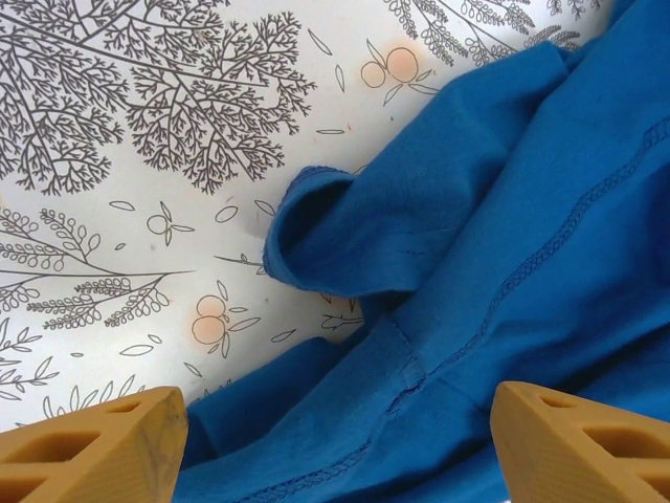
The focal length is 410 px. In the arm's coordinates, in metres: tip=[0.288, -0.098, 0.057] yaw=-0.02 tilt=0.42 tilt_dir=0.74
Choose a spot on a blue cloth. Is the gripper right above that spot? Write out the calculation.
Blue cloth: at (498, 243)
Spot straight below the gripper: (293, 333)
Gap right in the image ~ 0.054 m
Gap up in the image ~ 0.031 m
Image right, in the arm's axes = (cos(yaw), sin(yaw)) = (cos(-0.02), sin(-0.02)) = (1.000, -0.020)
Image up, in the arm's axes = (-sin(yaw), cos(yaw)) = (0.020, 1.000)
Move = gap right * image right + gap up * image up = 0.054 * (1.000, -0.020) + 0.031 * (0.020, 1.000) = (0.055, 0.030) m
Goal = tip + move = (0.288, -0.098) + (0.055, 0.030) = (0.343, -0.068) m
Distance to move = sqrt(0.055**2 + 0.030**2) = 0.063 m
Lined up (within 0.02 m)? 0.063 >= 0.02, so no
